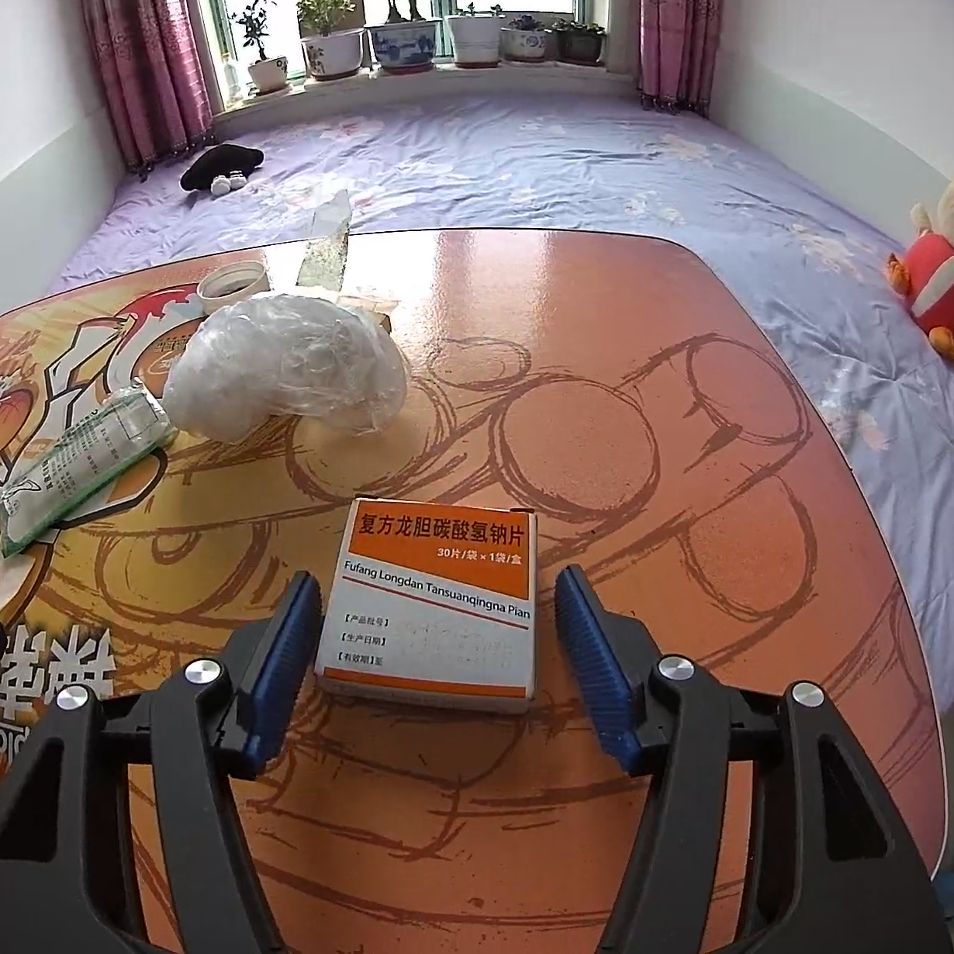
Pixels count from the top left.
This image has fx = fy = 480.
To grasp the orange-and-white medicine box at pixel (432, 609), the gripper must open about 1.9 inches.
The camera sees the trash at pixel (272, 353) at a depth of 5.4 inches.
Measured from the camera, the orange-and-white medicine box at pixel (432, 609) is 4.1 inches away.
